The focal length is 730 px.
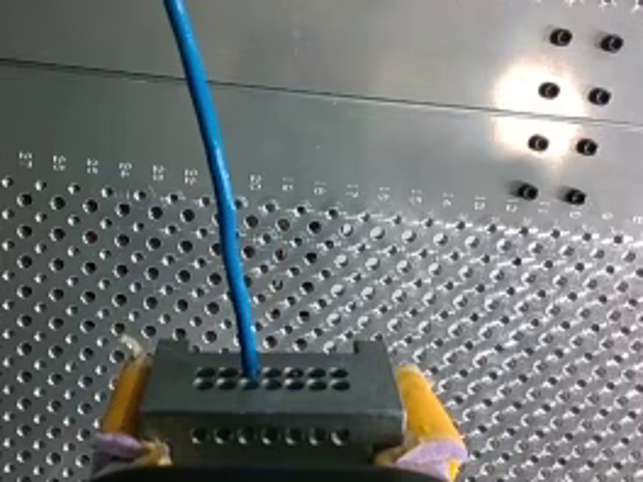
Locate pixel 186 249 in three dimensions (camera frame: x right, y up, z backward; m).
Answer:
(-0.086, -0.005, -0.461)

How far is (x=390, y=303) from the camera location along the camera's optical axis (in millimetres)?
478

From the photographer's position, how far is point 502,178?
46.2 cm

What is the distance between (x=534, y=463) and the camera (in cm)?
51.8

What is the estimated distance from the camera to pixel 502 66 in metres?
0.44

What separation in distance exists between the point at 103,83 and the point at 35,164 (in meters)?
0.07

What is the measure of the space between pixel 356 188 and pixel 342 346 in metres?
0.11

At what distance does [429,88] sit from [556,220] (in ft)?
0.38

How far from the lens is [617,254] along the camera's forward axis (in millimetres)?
481

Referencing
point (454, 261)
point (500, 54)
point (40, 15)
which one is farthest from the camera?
point (454, 261)

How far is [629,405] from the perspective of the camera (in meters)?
0.51

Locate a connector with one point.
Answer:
(281, 388)

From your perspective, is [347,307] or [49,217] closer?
[49,217]

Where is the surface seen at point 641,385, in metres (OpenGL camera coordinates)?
(0.214, -0.098, -0.508)

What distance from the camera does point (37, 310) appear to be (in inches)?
18.07

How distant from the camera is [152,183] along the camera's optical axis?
44.4cm

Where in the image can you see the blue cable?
(215, 149)

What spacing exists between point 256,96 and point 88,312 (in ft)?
0.57

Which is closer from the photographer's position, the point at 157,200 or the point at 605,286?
the point at 157,200
